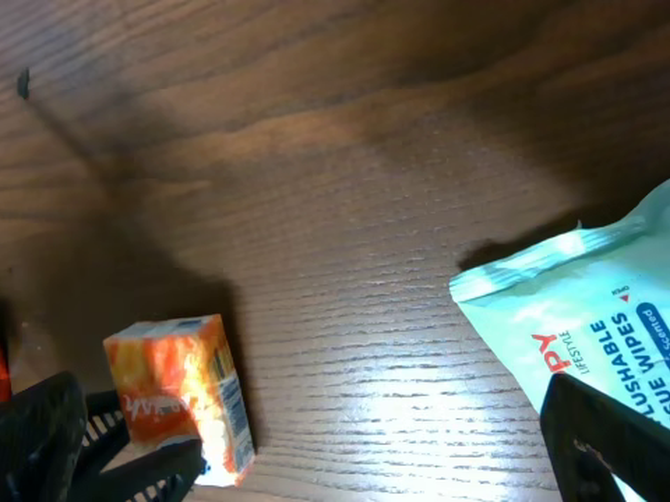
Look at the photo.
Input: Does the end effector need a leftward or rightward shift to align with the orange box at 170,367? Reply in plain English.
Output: Relative to the gripper, the orange box at 170,367 is on the left.
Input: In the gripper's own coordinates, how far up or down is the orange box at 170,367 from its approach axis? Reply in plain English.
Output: For the arm to point straight at the orange box at 170,367, its up/down shift in the gripper's own frame is 59 millimetres down.
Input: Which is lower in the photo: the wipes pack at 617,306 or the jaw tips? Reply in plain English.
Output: In the photo, the jaw tips appear lower than the wipes pack at 617,306.
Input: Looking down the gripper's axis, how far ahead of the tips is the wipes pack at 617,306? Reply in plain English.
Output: Along the gripper's pointing direction, the wipes pack at 617,306 lies ahead of the fingertips by 43 millimetres.
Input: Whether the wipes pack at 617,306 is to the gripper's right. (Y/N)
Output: Y
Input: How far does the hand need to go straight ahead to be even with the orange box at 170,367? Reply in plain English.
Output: To be level with the orange box at 170,367, the gripper must still advance 87 millimetres.
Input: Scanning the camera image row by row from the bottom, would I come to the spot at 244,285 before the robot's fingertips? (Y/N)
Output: N.
